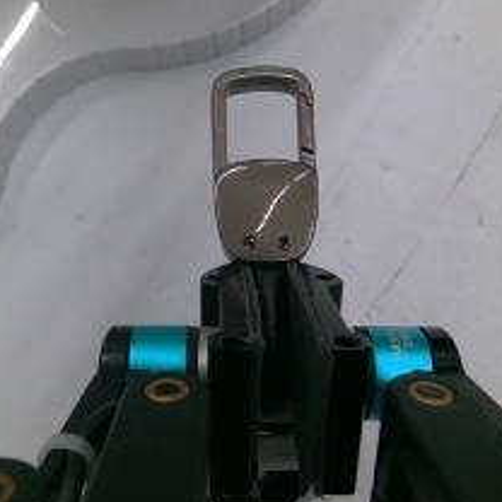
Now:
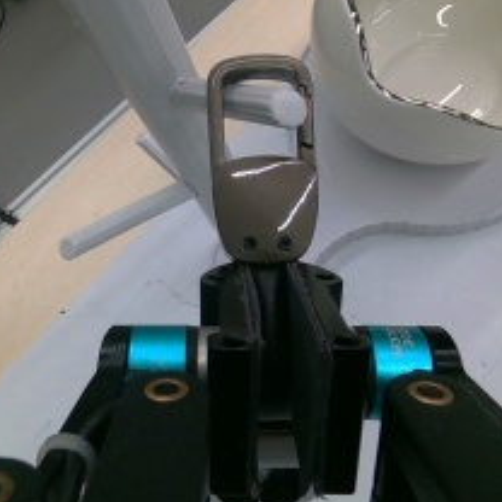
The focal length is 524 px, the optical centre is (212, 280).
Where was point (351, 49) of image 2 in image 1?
out of view
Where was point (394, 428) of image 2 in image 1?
on the gripper
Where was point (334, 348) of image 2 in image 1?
on the gripper
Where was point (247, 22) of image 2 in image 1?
out of view
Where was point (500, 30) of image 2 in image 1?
out of view
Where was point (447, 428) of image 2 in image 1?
on the gripper
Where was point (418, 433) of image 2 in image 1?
on the gripper
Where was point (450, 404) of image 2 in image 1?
on the gripper
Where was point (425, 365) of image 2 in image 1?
on the gripper
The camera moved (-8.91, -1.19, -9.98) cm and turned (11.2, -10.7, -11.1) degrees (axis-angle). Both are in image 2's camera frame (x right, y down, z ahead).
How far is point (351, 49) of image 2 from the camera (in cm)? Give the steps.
Match in image 1: out of view, so can't triangulate
Depth: about 23.9 cm
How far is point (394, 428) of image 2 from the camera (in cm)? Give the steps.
Match in image 1: it moves with the camera, so can't triangulate
Depth: about 6.9 cm
